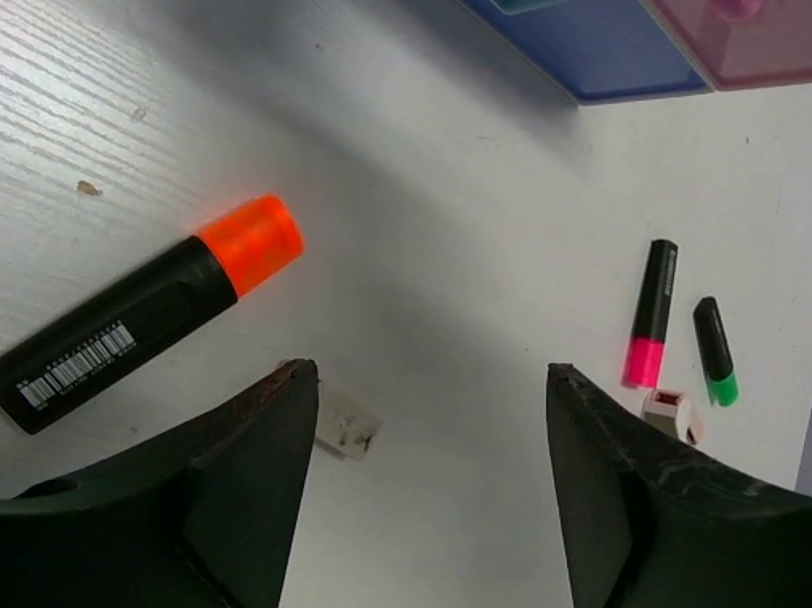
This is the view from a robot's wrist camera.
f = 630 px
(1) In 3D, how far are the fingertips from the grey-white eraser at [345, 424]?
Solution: 12.4 centimeters
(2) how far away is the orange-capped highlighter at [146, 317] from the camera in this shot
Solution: 19.6 centimeters
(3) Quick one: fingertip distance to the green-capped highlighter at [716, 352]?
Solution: 44.2 centimeters
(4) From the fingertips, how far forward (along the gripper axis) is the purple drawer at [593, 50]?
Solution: 21.1 centimeters
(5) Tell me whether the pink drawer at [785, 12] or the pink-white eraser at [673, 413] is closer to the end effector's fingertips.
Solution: the pink drawer
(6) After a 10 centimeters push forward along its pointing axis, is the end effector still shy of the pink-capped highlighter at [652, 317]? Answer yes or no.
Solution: yes
